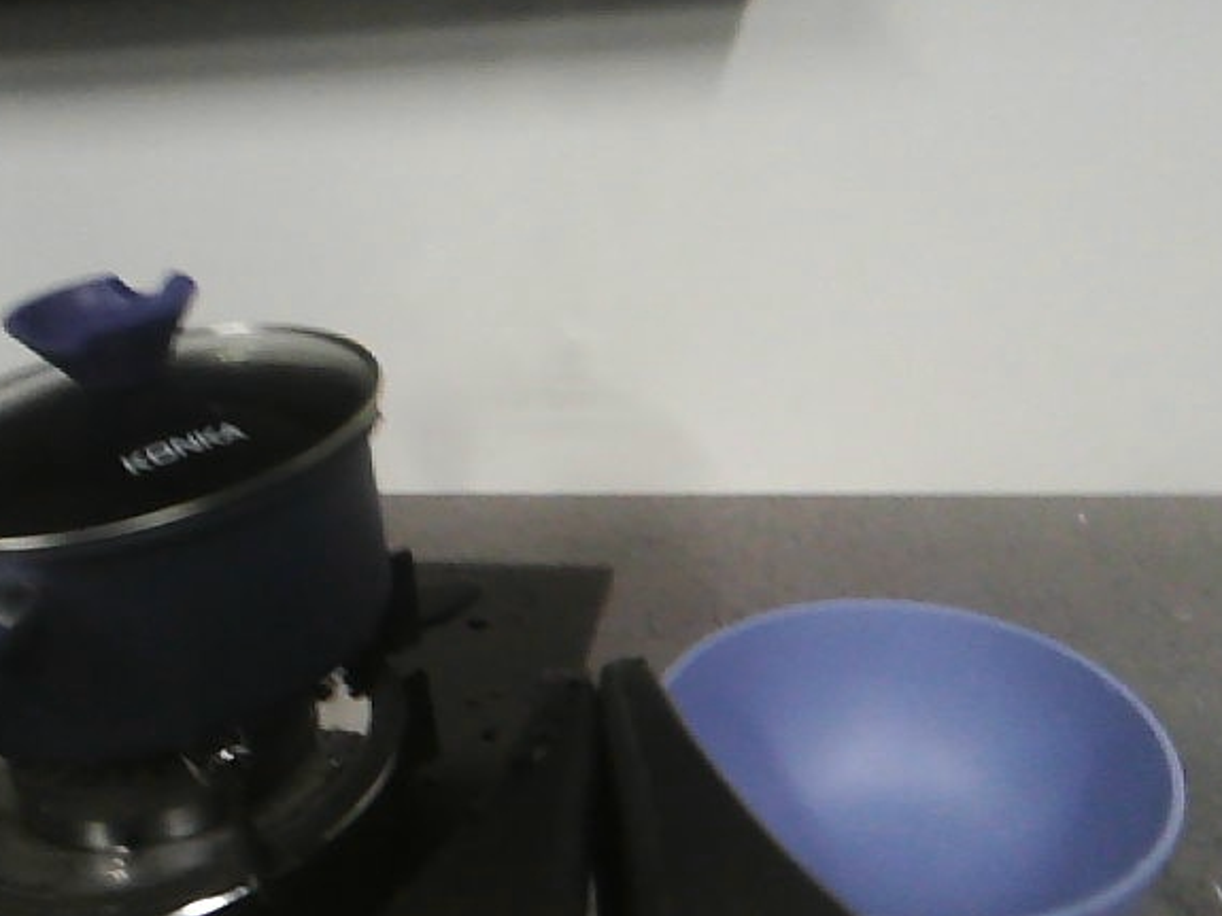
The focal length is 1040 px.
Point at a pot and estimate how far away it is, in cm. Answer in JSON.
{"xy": [151, 534], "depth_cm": 30.5}
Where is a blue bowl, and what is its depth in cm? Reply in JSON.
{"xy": [968, 783], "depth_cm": 35.5}
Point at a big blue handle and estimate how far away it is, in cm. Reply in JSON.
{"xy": [98, 330], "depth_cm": 34.7}
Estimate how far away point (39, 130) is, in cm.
60.9
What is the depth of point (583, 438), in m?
0.642
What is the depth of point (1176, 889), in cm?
34.2
